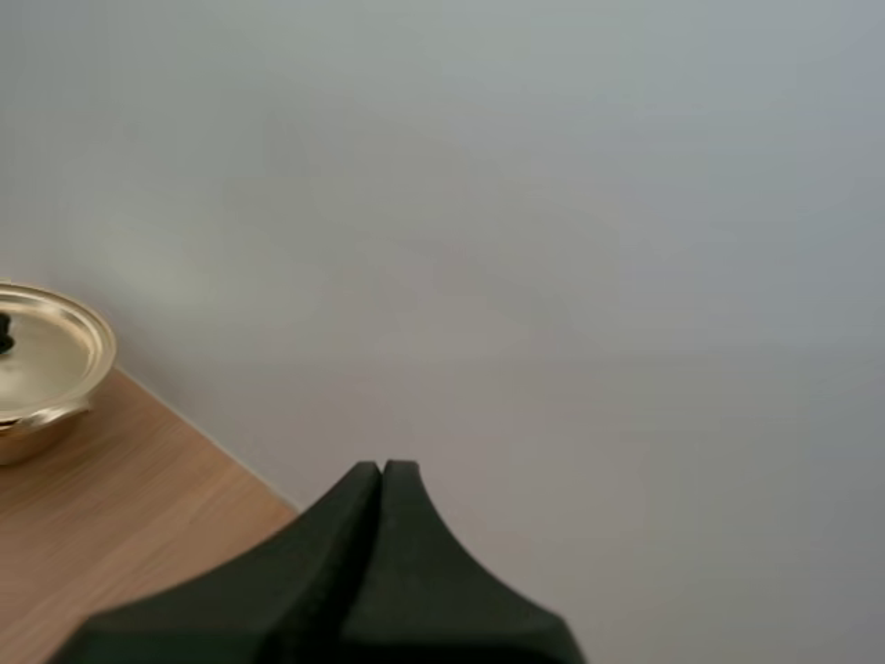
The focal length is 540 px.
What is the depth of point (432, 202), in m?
0.349
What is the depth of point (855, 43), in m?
0.241
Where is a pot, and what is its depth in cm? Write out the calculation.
Position in the image: (57, 345)
Endpoints: (58, 295), (58, 440)
Size in the image = 440 - 295 = 145 px
Actual size ≈ 12.8 cm
Distance from the camera = focal length * actual size / size in the image = 540 * 12.8 / 145 = 47.7 cm
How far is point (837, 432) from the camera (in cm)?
30.1
